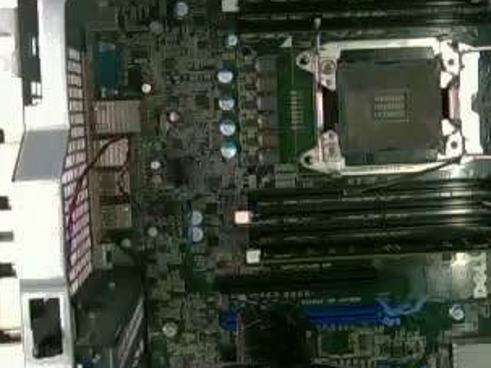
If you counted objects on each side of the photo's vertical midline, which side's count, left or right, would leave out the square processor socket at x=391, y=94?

left

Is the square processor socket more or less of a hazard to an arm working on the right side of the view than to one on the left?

more

